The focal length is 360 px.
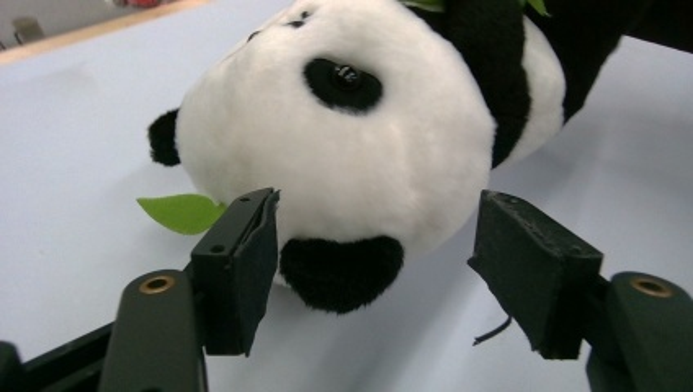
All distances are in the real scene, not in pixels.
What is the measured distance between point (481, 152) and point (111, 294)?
17.2cm

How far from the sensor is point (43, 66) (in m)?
0.276

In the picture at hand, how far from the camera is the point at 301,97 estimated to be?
0.118 metres

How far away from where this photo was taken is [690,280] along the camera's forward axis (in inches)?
7.89

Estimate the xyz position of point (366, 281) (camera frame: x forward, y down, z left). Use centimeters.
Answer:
(12.0, 2.9, -0.7)

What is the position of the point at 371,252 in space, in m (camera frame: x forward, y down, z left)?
(0.120, 0.019, -0.009)

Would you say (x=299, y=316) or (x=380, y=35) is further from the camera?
(x=299, y=316)

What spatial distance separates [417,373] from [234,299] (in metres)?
0.117

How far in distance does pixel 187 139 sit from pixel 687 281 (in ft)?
0.888

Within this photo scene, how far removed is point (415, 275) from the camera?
184 millimetres

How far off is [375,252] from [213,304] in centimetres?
6.4

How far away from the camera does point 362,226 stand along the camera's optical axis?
11.8 centimetres

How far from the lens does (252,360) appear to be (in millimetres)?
150

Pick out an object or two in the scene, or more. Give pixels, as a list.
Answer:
- green felt leaf (180,213)

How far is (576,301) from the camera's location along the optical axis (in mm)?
62

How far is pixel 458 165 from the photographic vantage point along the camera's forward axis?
0.120 m

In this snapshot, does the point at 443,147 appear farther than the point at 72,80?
No

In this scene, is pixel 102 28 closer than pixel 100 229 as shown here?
No
